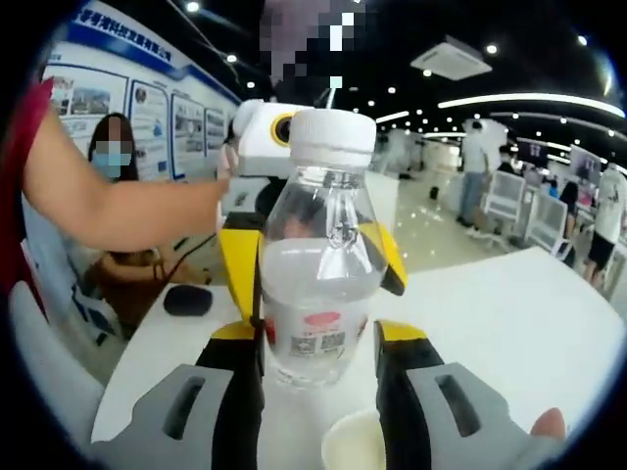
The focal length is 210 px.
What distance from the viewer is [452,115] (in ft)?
11.73

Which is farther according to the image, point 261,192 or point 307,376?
point 261,192

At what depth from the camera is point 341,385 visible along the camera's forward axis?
18.8cm

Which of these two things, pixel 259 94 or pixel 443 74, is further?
pixel 259 94

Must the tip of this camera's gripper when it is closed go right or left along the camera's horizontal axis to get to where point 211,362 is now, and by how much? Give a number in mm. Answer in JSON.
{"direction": "left", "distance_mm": 54}

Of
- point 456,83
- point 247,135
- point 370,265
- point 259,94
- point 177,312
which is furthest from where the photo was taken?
point 259,94

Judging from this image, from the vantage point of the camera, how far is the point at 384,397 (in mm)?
63

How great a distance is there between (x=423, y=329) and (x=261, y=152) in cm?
30.9

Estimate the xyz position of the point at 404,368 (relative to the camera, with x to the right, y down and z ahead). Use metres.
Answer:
(0.033, 0.053, 0.062)

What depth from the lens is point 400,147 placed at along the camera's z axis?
439.4 cm

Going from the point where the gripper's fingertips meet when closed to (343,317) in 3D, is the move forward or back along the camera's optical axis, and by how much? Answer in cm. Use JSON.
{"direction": "back", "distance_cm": 5.5}

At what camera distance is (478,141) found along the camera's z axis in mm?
2229

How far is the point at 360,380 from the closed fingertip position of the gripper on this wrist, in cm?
14.1

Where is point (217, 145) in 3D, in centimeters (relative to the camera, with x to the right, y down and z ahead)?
(-181.6, -153.2, 319.2)

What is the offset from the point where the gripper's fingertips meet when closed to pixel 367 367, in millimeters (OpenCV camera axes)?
(49, 112, 82)

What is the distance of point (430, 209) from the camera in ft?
11.79

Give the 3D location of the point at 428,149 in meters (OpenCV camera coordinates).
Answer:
(2.586, -1.912, 4.126)

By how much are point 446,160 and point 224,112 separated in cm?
478.5

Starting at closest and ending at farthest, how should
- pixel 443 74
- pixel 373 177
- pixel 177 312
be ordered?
1. pixel 177 312
2. pixel 373 177
3. pixel 443 74

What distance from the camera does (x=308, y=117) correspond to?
65mm

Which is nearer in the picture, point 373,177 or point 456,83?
point 373,177

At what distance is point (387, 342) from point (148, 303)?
69.4 cm

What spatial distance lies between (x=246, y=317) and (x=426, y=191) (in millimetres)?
5013

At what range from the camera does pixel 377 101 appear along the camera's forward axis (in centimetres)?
409.0

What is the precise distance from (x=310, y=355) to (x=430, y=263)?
84.82 inches

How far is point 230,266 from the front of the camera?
8.2 centimetres

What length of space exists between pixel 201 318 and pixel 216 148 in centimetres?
368.2
